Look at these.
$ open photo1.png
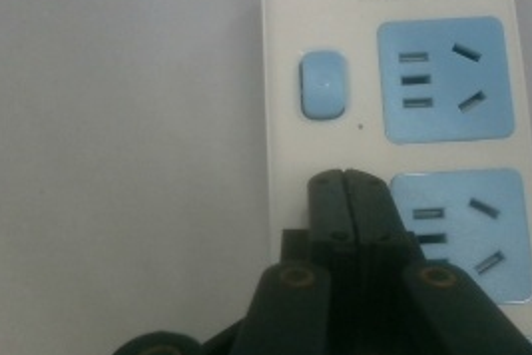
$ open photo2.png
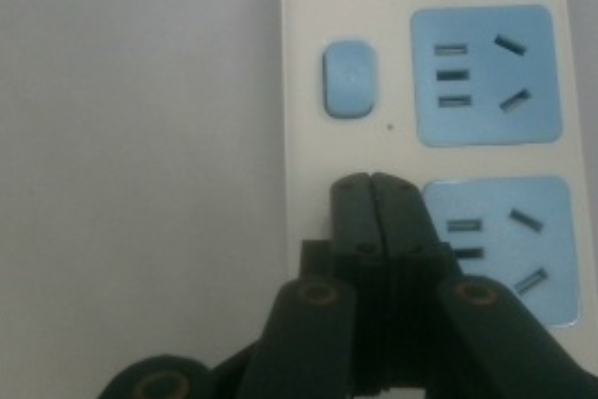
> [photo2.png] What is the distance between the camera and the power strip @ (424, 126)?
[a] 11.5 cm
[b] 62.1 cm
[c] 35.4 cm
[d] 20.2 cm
a
